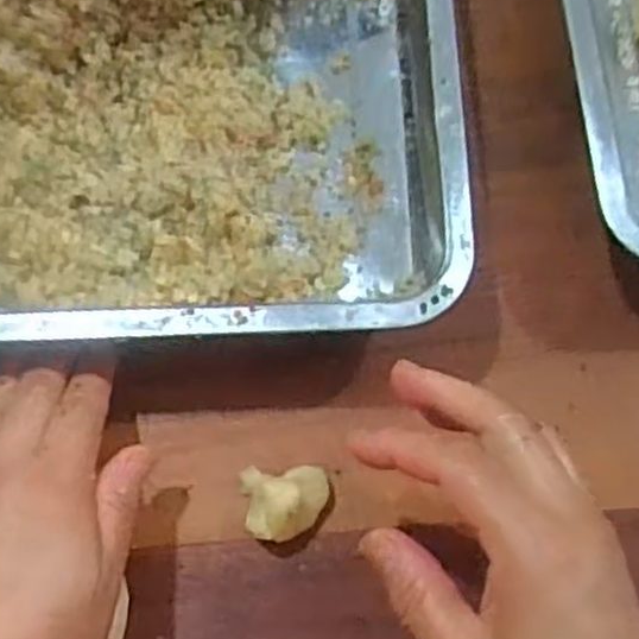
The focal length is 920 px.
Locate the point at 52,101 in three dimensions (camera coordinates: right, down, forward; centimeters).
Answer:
(-12.9, -10.6, 45.3)

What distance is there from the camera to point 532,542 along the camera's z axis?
0.289 meters

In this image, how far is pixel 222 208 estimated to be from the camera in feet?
1.419

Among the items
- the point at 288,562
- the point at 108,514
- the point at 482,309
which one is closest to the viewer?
the point at 108,514

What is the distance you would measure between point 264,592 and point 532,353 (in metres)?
0.165

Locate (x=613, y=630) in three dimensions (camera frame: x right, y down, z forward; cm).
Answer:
(9.4, 9.9, 28.7)

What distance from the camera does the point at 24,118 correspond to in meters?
0.452

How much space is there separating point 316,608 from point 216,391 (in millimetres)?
116

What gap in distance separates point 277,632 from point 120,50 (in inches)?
11.41

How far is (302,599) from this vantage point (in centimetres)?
39.2

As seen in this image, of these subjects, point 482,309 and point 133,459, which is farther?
point 482,309

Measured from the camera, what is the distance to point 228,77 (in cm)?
46.8

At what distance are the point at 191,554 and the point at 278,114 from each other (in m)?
0.215

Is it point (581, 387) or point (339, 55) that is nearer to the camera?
point (581, 387)

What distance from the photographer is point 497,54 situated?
0.487 meters

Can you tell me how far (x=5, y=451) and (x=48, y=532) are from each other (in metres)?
0.047

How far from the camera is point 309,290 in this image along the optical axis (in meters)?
0.423

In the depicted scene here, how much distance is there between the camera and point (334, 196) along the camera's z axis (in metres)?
0.446

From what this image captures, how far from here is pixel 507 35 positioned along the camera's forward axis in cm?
48.9

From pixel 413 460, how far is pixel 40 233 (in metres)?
0.219

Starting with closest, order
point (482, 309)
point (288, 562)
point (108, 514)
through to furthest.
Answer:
point (108, 514)
point (288, 562)
point (482, 309)

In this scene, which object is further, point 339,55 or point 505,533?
point 339,55

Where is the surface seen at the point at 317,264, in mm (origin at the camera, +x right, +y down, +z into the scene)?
(-1, -26, 428)
